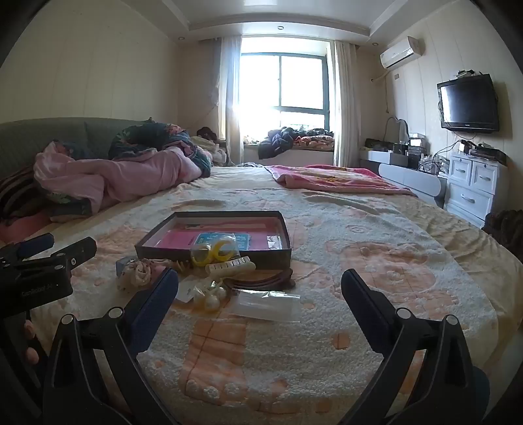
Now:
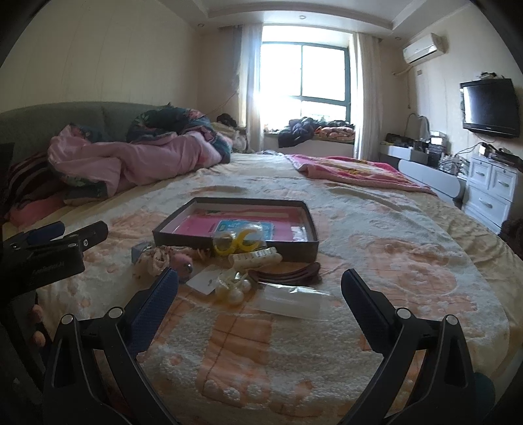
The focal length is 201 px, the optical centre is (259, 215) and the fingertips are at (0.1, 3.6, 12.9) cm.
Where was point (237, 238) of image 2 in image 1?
[212, 249]
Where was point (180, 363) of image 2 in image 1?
[164, 366]
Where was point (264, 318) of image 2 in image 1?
[239, 322]
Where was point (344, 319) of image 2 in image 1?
[317, 321]
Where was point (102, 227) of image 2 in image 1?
[90, 243]
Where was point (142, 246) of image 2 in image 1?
[125, 260]
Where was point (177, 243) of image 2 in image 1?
[157, 256]
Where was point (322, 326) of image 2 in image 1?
[295, 327]
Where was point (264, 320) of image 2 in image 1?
[239, 324]
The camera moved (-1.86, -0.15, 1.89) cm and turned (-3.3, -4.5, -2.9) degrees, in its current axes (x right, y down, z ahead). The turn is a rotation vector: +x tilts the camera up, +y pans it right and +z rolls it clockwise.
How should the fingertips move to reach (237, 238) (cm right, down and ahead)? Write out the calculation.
In image 1: (212, 249)
Lens distortion: small
With the camera's turn undone = (212, 249) rotated by (3.3, 4.5, 2.9) degrees = (227, 235)
Disparity in x = 227 − 237 = -10 px
Pixels from centre = 227 − 259 = -32 px
Depth = (focal length × move right − pixels from centre × move ahead) ÷ disparity = (201 × (-1.86) − (-32) × 1.89) ÷ (-10) = (-373.86 − (-60.48)) ÷ (-10) = -313.38 ÷ (-10) = 31.3 cm
Right of the camera = (x − centre x) × depth ÷ focal length = (237 − 259) × 31.3 ÷ 201 = -3.4 cm
Down from the camera = (y − centre y) × depth ÷ focal length = (238 − 215) × 31.3 ÷ 201 = 3.6 cm
From the fingertips = (right, down, depth) − fingertips = (-3.4, 3.6, 31.3) − (0.1, 3.6, 12.9) = (-3.5, 0.0, 18.4) cm
Between the fingers? no
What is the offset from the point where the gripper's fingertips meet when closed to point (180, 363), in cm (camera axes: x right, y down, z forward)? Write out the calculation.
In image 1: (164, 366)
Lens distortion: too large to triangulate
Depth ≈ 14.8 cm
Right of the camera ≈ -7.8 cm
Down from the camera ≈ 14.8 cm
From the fingertips = (right, down, depth) − fingertips = (-7.8, 14.8, 14.8) − (0.1, 3.6, 12.9) = (-7.9, 11.2, 1.9) cm
Between the fingers? no
